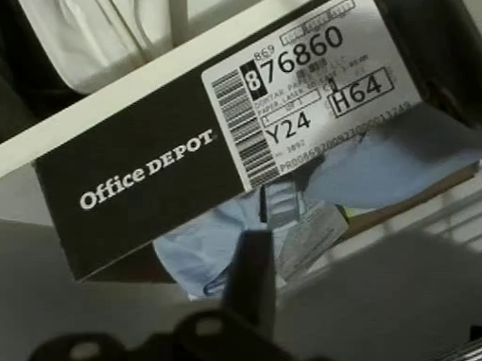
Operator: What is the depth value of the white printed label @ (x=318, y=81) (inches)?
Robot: 14.1 in.
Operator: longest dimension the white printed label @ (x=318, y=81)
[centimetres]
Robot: 10.1 cm.
